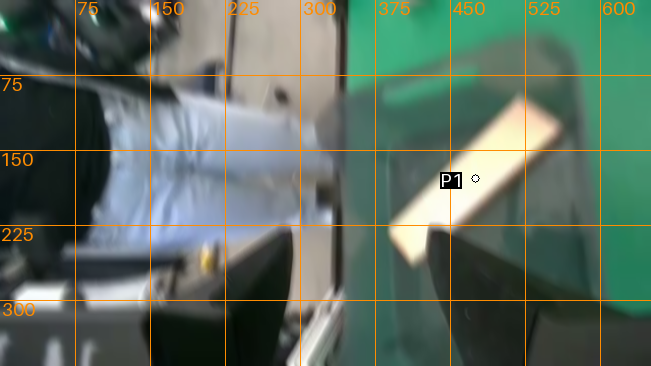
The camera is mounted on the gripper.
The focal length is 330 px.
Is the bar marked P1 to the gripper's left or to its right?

Right

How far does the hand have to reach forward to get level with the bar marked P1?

101 millimetres

